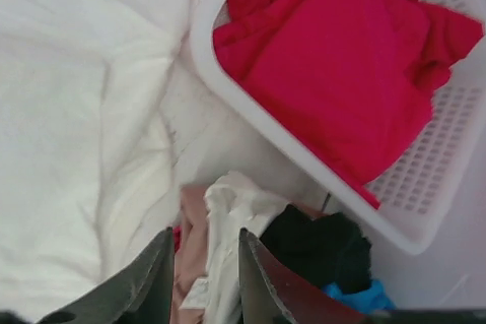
- After turning this image 90 degrees to the right, is the black shirt at <324, 244> in the bottom or top half?
(A) top
(B) bottom
- (B) bottom
- Which side edge of the image is the black shirt at <324, 244> close to, right or left?
(A) left
(B) right
- (B) right
